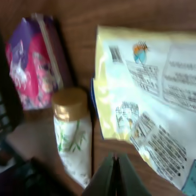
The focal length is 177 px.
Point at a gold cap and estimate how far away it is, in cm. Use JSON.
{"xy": [70, 104], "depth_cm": 22.8}
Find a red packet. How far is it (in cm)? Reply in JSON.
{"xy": [30, 60], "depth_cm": 23.9}
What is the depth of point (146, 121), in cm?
16.6
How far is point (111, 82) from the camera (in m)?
0.184
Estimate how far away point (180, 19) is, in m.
0.141
